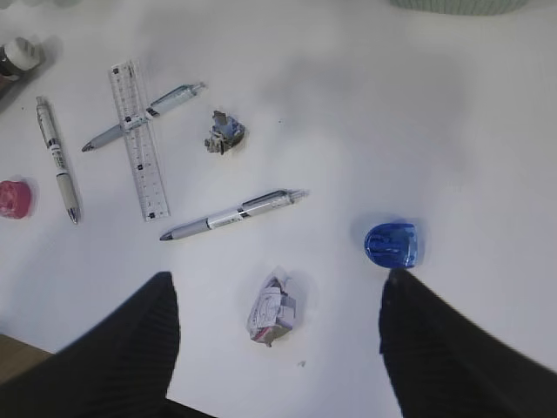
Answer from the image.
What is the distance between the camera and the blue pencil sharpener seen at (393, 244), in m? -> 0.339 m
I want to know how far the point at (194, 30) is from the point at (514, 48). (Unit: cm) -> 28.8 cm
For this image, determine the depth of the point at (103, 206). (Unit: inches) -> 17.6 in
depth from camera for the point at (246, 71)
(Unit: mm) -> 408 mm
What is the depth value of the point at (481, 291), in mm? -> 335 mm
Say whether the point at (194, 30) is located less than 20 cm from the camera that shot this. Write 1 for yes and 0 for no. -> 0
